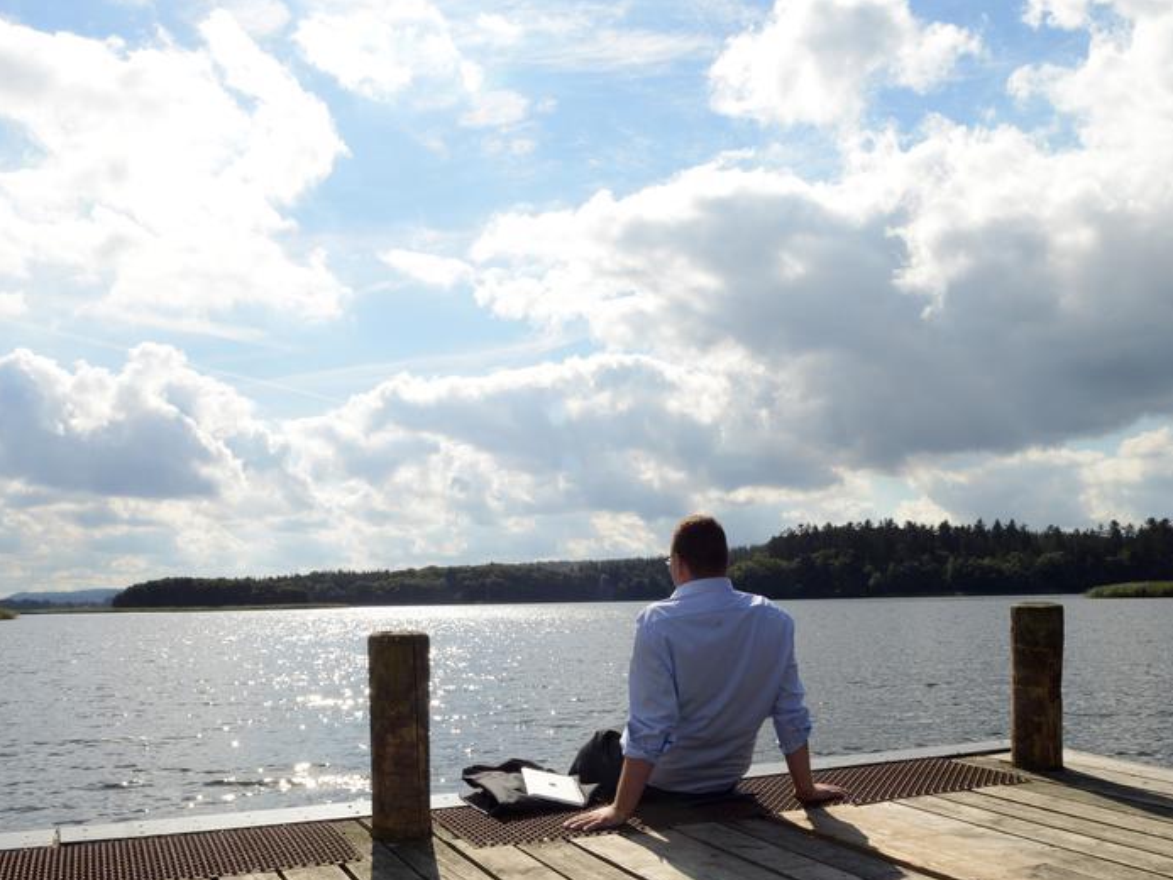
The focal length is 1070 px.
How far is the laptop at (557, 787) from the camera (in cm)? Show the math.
Opposite edges: (523, 782), (584, 793)
Actual size ≈ 34.5 cm
Size in the image = √((584 − 523)² + (793 − 782)²) = 62 px
Distance = focal length × actual size ÷ size in the image = 1070 × 34.5 ÷ 62 = 595.4 cm
